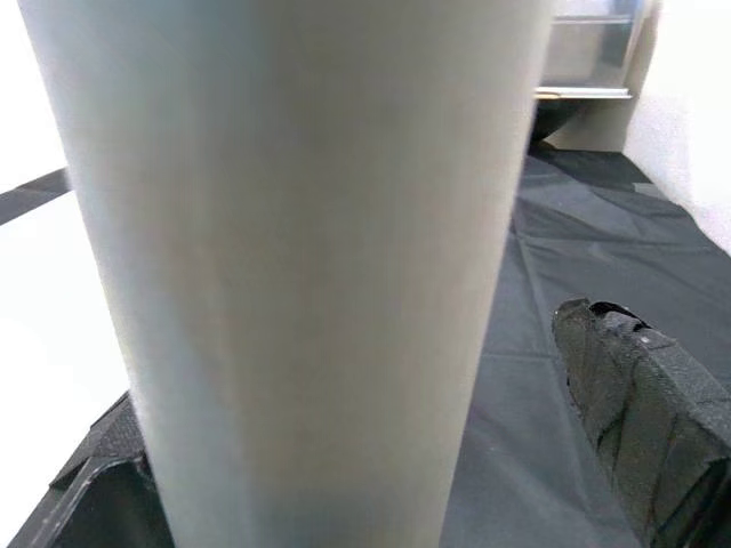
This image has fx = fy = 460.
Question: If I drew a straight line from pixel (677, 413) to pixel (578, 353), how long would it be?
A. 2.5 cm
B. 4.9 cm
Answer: A.

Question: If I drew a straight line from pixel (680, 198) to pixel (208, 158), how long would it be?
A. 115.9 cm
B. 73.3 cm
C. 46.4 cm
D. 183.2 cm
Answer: B.

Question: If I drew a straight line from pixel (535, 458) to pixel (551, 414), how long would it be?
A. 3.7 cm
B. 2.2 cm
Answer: A.

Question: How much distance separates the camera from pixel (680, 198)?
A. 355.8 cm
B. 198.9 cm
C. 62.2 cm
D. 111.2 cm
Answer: C.

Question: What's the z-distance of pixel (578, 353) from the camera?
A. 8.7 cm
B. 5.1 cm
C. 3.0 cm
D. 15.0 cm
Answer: A.

